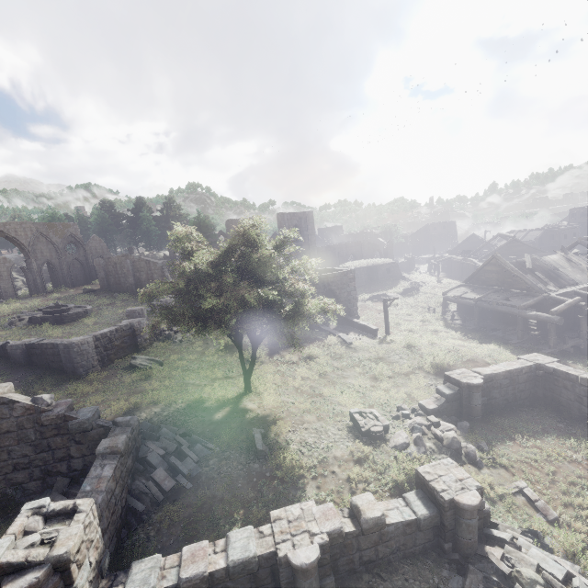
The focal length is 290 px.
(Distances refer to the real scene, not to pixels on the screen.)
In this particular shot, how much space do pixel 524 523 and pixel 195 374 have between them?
17.4 metres

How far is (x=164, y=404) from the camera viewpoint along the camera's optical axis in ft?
50.8

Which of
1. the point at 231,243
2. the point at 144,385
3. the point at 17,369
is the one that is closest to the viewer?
the point at 231,243

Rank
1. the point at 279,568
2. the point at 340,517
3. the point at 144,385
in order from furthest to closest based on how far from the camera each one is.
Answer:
the point at 144,385, the point at 340,517, the point at 279,568

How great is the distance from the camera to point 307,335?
962 inches

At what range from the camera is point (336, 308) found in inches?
598

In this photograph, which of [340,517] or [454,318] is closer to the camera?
[340,517]

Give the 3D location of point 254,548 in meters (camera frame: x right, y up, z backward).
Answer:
(-0.95, -6.19, -7.16)

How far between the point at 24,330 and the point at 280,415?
26.5 m

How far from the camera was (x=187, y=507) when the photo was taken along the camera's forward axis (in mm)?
9891

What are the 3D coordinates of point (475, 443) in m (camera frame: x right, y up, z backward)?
(7.73, -6.36, -12.52)

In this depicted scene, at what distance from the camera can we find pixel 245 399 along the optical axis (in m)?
16.4

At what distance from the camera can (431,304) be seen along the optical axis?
117 feet

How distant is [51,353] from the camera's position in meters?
19.5

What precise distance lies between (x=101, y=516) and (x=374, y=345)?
18.5 metres

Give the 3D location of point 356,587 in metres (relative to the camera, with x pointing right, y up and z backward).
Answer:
(1.62, -7.54, -7.55)

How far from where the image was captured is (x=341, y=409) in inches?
595

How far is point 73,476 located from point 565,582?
14.8m

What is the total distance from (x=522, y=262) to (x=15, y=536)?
33934 mm

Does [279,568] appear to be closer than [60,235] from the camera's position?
Yes

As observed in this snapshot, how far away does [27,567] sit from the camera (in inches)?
219

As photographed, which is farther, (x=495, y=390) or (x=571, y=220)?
(x=571, y=220)

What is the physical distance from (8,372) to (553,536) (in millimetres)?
27842
